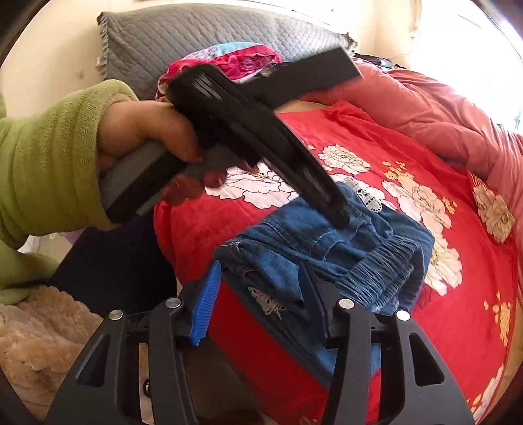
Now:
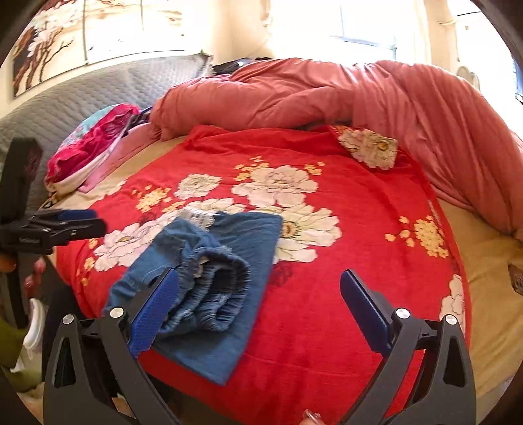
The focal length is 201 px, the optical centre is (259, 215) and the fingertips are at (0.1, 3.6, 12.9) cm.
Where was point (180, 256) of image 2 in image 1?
[366, 233]
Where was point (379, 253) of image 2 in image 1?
[477, 315]
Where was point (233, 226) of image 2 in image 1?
[397, 225]
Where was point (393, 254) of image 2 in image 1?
[484, 322]
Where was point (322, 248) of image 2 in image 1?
[450, 287]
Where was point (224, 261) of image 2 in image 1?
[415, 264]
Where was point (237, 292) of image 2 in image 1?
[405, 301]
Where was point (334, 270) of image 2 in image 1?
[453, 313]
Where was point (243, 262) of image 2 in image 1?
[423, 273]
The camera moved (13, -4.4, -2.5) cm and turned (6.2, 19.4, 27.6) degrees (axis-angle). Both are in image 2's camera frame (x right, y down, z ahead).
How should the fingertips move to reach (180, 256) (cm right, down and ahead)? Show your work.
Match in image 1: (366, 233)
Lens distortion: too large to triangulate
Estimated depth: about 22.0 cm
Right of the camera: about -9.3 cm
Down from the camera: about 4.9 cm
Offset = (right, down, depth) - fingertips = (-9.3, 4.9, 22.0) - (0.1, 3.6, 12.9) = (-9.4, 1.3, 9.1) cm
Would closing now pinch that exact spot? no
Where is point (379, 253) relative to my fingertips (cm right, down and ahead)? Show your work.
Match in image 1: (477, 315)
Lens distortion: too large to triangulate
Estimated depth: about 24.5 cm
Right of the camera: about 17.0 cm
Down from the camera: about 5.5 cm
Offset = (right, down, depth) - fingertips = (17.0, 5.5, 24.5) - (0.1, 3.6, 12.9) = (16.9, 1.9, 11.6) cm
Would closing now pinch that exact spot? no
